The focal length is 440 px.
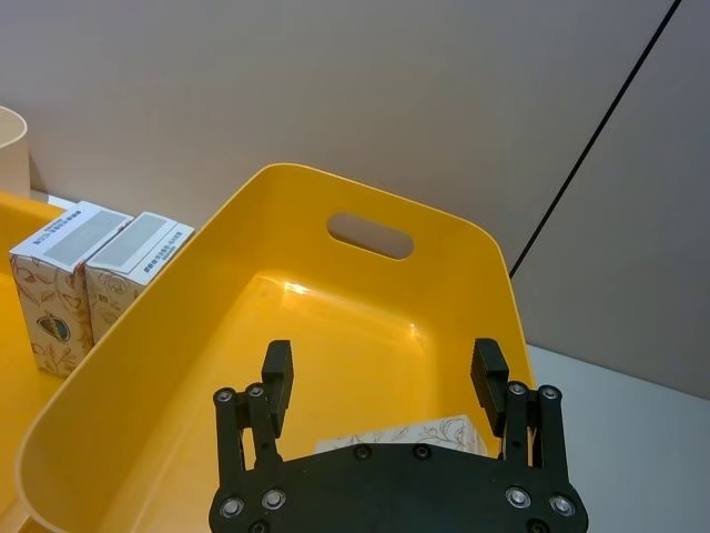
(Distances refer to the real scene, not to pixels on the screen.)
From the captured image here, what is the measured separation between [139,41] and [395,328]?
32.6 centimetres

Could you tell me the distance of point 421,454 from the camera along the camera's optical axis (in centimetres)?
12.0

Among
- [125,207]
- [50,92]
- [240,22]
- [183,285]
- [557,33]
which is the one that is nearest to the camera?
[183,285]

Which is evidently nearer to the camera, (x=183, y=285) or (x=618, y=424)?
(x=183, y=285)

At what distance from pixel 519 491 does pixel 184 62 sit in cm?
37.3

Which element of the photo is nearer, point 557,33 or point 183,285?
point 183,285

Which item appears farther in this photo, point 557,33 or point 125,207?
point 125,207

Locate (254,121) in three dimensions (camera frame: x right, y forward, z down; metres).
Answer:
(-0.087, 0.368, -0.123)

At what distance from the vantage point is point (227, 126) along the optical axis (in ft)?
1.23

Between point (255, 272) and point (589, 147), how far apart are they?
0.30 metres

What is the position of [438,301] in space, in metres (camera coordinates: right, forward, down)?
(0.076, 0.404, 0.032)

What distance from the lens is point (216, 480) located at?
261 millimetres

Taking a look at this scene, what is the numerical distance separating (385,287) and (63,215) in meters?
0.26

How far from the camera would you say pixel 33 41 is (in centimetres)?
35.7

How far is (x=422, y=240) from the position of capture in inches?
15.06

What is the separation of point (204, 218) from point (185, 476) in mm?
250

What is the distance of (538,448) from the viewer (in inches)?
5.16

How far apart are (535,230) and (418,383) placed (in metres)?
0.17

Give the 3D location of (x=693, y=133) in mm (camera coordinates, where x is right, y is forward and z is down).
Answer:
(250, 321, -99)

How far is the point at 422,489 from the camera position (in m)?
0.11

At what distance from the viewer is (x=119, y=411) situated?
209 mm

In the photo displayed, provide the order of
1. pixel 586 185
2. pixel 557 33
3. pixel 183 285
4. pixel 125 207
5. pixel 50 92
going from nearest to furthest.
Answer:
pixel 183 285 < pixel 557 33 < pixel 586 185 < pixel 50 92 < pixel 125 207

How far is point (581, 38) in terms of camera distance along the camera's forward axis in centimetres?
29.9
